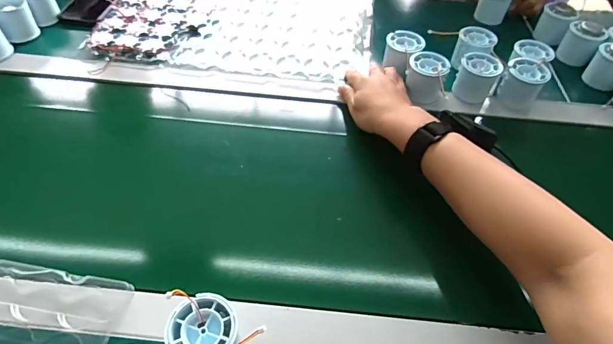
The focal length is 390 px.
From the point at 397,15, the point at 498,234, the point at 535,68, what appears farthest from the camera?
the point at 397,15

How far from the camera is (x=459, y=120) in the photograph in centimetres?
44.9

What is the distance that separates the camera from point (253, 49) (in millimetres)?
620

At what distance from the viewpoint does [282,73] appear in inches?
23.13

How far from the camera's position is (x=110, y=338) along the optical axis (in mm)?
341

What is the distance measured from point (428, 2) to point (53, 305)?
93.6 centimetres

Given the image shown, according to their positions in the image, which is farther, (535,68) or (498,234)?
(535,68)

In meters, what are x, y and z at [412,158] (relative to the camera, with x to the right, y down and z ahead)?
(0.118, -0.015, 0.435)

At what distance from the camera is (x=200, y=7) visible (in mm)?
687

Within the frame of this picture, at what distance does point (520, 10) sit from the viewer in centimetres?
71.1

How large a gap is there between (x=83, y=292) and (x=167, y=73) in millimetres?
336

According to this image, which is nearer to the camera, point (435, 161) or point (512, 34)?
point (435, 161)

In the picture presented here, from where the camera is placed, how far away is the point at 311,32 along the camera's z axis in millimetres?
658

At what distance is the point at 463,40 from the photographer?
590 mm

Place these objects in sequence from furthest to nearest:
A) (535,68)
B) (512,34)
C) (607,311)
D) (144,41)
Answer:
(512,34) > (144,41) > (535,68) > (607,311)

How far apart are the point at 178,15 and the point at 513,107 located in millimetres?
555

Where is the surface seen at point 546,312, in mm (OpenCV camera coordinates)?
(195, 114, 317)

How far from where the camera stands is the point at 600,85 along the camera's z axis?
0.598 meters

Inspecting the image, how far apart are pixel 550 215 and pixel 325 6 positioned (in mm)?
553

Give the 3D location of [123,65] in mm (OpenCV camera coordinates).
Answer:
(-273, -160, 584)

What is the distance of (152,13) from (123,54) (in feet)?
0.370

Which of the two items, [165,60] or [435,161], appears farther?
[165,60]

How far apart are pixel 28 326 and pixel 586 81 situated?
30.79 inches
